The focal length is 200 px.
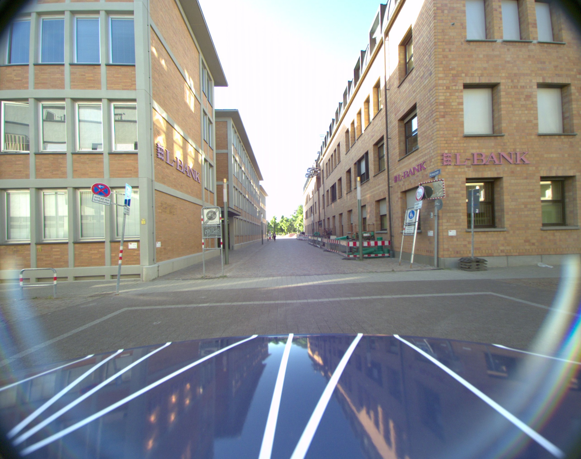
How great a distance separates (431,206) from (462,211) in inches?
40.9

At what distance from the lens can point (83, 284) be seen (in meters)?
7.34

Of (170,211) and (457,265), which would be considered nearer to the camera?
(457,265)

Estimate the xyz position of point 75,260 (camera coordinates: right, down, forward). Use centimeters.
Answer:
(-776, 101, 731)

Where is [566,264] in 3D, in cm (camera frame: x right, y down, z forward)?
(1093, 131, 811)

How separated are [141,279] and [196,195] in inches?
243

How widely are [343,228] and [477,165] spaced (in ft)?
43.6

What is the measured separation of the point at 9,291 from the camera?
6.81 metres

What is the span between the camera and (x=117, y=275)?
7308 millimetres

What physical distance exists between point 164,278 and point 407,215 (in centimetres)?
1047

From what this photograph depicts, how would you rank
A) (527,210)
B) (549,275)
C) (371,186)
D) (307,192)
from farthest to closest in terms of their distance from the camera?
1. (307,192)
2. (371,186)
3. (527,210)
4. (549,275)

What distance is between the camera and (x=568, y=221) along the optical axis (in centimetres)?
840

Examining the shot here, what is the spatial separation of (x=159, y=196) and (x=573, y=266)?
16877 mm

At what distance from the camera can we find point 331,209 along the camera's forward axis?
86.0 ft

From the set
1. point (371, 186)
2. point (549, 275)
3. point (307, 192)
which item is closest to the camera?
point (549, 275)

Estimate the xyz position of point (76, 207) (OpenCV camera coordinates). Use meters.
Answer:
(-7.80, -0.86, 7.39)

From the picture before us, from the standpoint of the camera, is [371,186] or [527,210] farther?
[371,186]

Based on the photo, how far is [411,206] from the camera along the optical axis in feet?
33.6

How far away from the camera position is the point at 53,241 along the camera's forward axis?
7.41m

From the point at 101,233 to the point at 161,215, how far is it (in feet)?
6.55

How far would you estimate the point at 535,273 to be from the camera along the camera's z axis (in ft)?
24.7

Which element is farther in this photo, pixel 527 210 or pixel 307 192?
pixel 307 192

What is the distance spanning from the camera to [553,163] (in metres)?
8.10
